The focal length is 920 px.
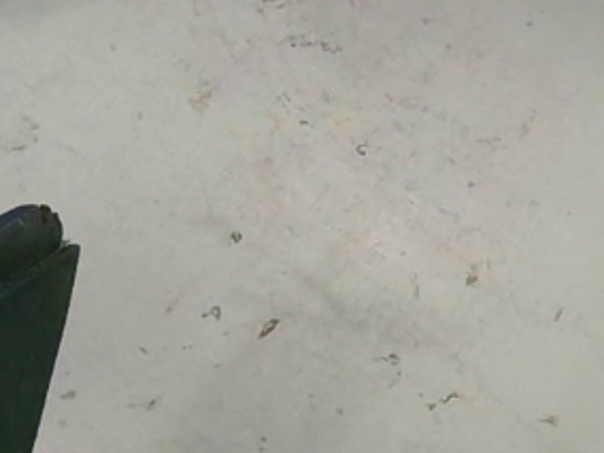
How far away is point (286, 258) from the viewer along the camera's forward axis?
415 mm

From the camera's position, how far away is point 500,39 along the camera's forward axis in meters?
0.495

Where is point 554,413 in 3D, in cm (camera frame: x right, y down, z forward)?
(10.8, 7.9, 39.7)

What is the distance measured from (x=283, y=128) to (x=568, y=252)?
0.489 ft

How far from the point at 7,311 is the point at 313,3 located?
386 mm

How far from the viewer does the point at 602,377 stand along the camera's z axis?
408 mm

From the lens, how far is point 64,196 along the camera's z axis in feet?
1.358

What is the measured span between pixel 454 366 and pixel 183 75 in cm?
19.0

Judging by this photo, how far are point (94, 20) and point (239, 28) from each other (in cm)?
7.3

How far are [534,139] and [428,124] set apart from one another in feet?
0.186

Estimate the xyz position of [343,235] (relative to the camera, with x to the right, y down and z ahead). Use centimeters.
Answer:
(2.0, 0.3, 42.4)

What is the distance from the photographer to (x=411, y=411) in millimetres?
389

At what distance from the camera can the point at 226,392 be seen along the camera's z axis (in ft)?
1.256

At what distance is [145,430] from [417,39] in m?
0.245

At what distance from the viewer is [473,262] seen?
1.397 feet

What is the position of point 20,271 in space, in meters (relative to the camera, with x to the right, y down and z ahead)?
(-0.039, 0.006, 0.132)

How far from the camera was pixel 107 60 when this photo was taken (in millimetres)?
452

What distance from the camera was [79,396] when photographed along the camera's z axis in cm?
37.4
